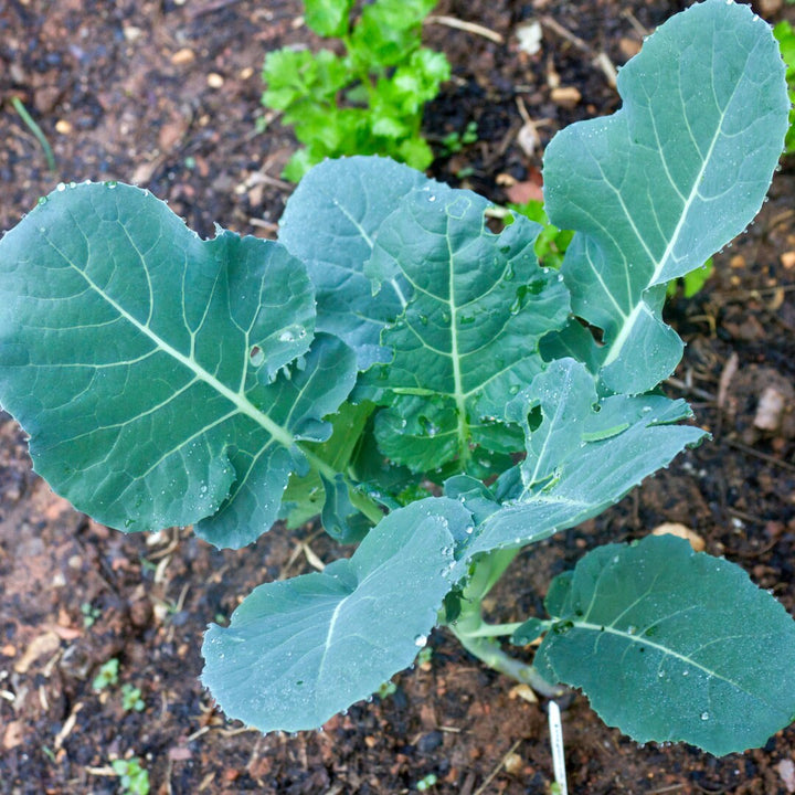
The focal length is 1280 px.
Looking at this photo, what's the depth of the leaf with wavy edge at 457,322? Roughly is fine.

513 mm

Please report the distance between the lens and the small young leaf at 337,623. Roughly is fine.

447 mm

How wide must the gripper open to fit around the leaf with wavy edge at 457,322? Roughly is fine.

81 mm

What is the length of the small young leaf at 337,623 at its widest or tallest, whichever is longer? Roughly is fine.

106 mm

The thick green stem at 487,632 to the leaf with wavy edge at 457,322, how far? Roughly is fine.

145 mm

